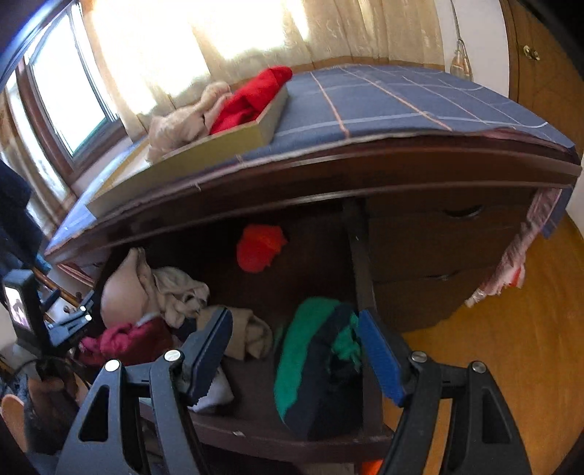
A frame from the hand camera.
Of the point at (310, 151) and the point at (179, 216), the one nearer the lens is the point at (310, 151).
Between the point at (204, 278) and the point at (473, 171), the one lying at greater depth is the point at (204, 278).
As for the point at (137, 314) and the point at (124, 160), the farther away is the point at (124, 160).
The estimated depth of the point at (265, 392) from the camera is 20 cm.
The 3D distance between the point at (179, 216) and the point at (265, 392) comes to 22 cm.
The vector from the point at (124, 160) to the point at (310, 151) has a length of 39 cm.
